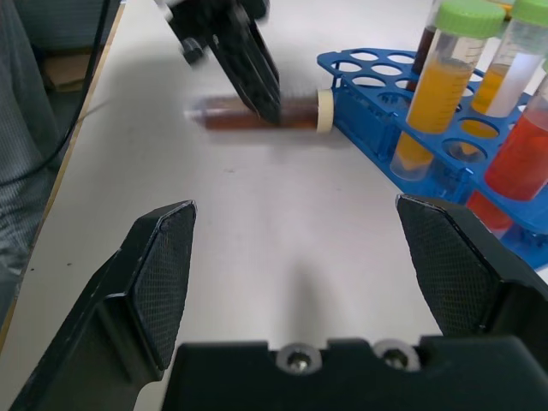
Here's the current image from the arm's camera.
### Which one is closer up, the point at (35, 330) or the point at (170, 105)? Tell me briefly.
The point at (35, 330), it seems.

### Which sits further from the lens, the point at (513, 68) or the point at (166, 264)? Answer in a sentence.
The point at (513, 68) lies farther out.

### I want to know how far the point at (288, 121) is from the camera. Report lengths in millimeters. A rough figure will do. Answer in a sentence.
It's about 271 mm away.

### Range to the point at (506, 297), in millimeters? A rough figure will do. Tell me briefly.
62 mm from the camera.

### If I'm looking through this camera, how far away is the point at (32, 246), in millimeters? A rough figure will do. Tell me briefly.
Around 201 mm.

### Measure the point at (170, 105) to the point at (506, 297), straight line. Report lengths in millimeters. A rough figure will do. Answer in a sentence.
My estimate is 309 mm.

